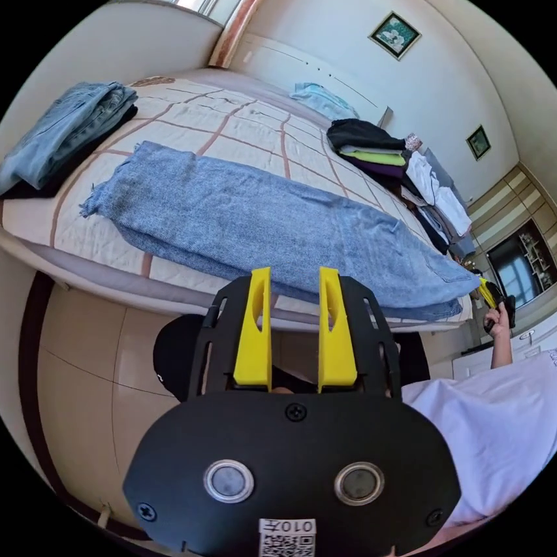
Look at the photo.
Does the spot at (392, 128) lie beyond 80 centimetres of the camera?
A. Yes
B. No
Answer: A.
the spot at (344, 407) further than 10 centimetres from cam
A. Yes
B. No
Answer: B.
Can you tell if the spot at (372, 212) is more than 85 centimetres away from the camera?
A. Yes
B. No
Answer: B.
Quick one: the spot at (332, 127) or the spot at (350, 354), which is farther out from the camera?
A. the spot at (350, 354)
B. the spot at (332, 127)
Answer: B.
